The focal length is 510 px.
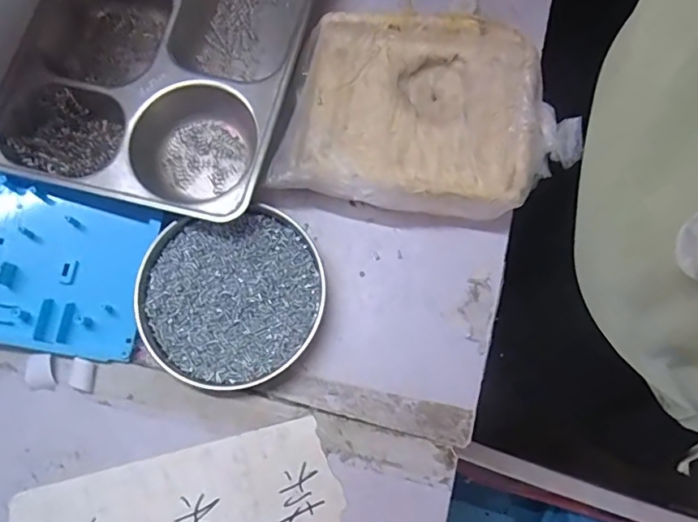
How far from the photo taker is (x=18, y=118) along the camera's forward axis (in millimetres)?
409

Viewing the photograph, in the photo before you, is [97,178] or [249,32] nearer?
[97,178]

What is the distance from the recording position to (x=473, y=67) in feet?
1.33

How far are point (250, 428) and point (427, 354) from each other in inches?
5.48

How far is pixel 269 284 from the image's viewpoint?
385 mm

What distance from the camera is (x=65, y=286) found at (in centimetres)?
38.7

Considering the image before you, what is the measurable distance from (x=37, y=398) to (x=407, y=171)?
12.58 inches

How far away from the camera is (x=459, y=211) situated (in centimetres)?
38.3

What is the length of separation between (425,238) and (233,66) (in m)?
0.22

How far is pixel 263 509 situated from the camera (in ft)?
1.15

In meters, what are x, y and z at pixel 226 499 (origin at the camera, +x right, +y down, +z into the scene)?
(-0.085, 0.165, 0.353)

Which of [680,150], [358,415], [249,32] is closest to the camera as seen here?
[680,150]

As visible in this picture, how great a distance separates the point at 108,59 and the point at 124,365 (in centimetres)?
26.7

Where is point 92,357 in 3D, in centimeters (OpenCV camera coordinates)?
(-18.9, 7.1, 37.6)

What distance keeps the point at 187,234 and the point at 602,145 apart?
11.65 inches

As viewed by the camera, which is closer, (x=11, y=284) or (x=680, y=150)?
(x=680, y=150)

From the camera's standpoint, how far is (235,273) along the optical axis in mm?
388

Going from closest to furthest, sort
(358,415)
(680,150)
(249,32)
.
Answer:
(680,150), (358,415), (249,32)

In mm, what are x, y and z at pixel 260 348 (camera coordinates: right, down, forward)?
(-64, 64, 369)

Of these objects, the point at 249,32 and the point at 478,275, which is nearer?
the point at 478,275

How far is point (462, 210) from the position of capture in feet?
1.25

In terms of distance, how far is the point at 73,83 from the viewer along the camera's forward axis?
402 millimetres

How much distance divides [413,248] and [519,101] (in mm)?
138
